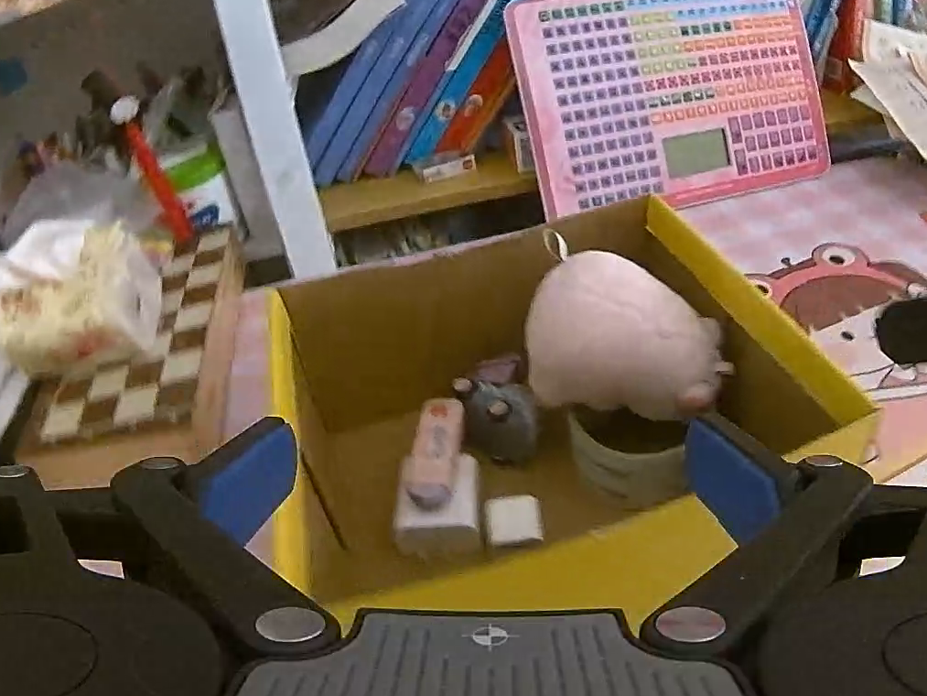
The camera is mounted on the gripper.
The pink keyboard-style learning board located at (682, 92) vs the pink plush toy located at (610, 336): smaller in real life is the pink plush toy.
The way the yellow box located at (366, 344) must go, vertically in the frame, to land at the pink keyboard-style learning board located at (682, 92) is up.
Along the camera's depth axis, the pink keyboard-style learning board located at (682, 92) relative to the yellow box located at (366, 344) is farther.
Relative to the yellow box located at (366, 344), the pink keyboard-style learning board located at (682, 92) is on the right in the image.
